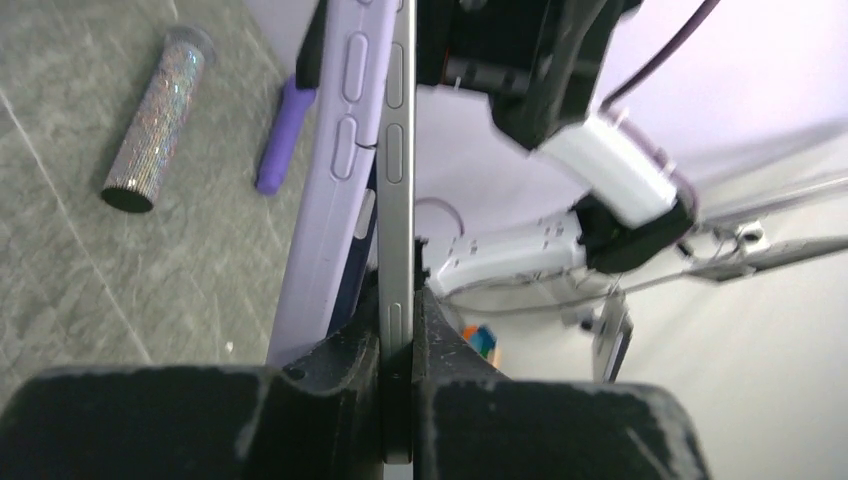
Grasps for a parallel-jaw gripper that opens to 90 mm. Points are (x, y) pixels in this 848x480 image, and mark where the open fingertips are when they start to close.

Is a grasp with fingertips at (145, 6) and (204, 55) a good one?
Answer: No

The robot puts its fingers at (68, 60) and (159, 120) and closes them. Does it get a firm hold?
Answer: No

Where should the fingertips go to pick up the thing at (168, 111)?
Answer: [[122, 90], [182, 135]]

